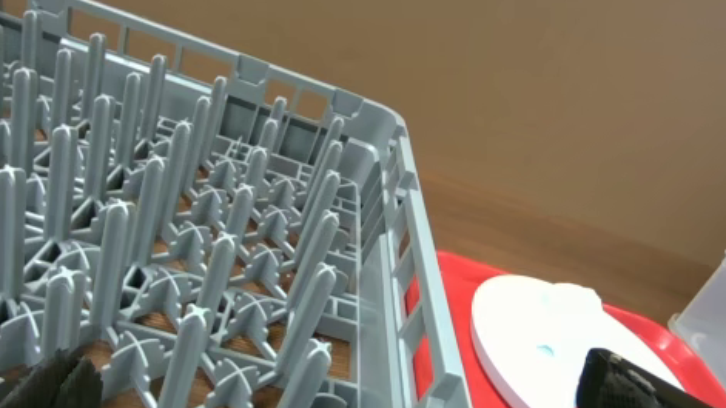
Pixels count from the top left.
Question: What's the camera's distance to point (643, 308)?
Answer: 21.7 inches.

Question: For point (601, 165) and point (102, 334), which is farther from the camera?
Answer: Point (601, 165).

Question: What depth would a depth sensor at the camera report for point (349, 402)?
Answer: 11.5 inches.

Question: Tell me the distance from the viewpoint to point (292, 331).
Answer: 10.5 inches.

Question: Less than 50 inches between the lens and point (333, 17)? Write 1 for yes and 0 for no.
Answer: 1

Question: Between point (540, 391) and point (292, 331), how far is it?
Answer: 7.8 inches.

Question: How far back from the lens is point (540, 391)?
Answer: 14.2 inches.

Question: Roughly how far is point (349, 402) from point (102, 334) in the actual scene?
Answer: 5.6 inches.

